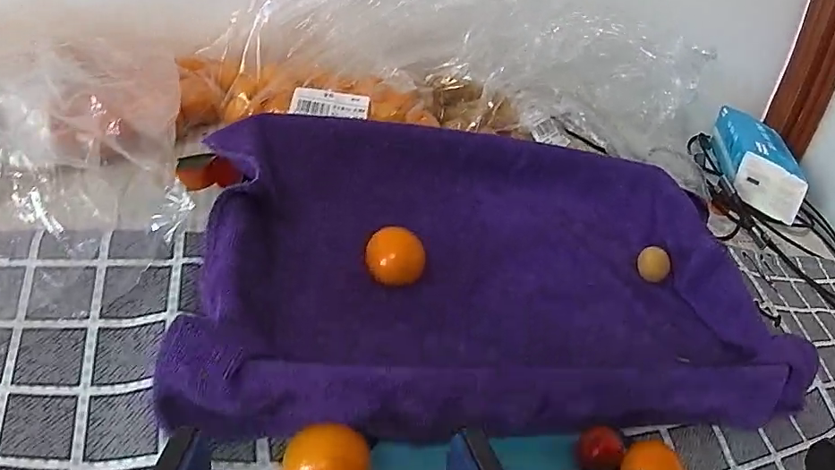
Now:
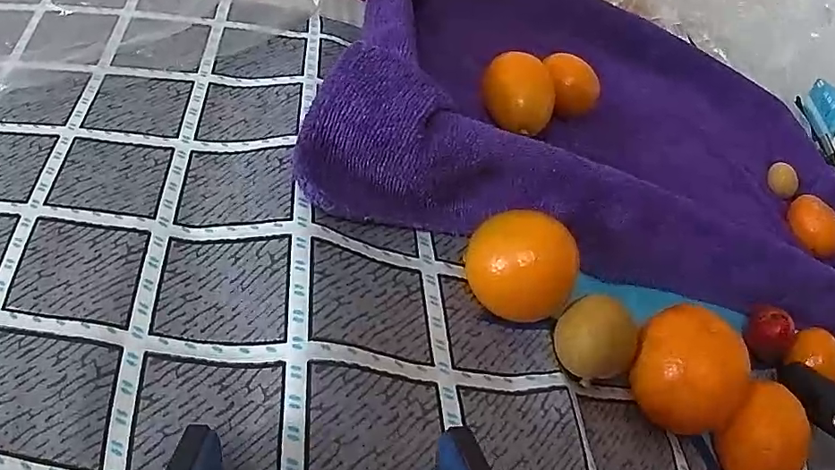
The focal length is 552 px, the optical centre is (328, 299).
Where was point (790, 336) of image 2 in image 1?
[616, 453]
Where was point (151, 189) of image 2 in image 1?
[65, 435]
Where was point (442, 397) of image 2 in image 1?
out of view
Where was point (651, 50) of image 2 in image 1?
[510, 164]
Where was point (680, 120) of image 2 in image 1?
[539, 233]
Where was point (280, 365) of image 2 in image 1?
out of view
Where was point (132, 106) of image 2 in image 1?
[45, 359]
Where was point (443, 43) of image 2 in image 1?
[293, 233]
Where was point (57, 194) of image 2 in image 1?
[4, 446]
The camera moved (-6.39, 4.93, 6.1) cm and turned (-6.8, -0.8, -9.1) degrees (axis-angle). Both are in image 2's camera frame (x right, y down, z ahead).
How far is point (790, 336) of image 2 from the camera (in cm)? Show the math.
Same point in image 1: (616, 453)
Lens distortion: too large to triangulate
Depth by eye: about 16.9 cm
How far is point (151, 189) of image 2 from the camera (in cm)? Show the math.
Same point in image 1: (65, 435)
Lens distortion: too large to triangulate
Depth by eye: about 16.5 cm
